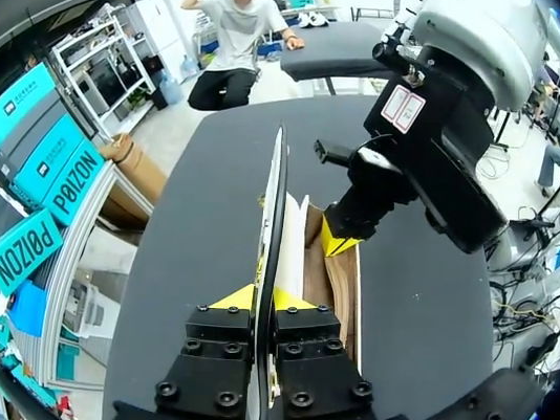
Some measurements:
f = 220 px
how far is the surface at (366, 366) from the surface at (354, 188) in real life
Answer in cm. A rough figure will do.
24 cm.
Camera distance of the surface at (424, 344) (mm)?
222 mm.
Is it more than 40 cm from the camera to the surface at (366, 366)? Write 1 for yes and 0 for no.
0
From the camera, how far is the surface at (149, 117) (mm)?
3018 mm.
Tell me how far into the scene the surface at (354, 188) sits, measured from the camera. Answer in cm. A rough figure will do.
16 cm.
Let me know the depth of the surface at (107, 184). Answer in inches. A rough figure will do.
29 in.
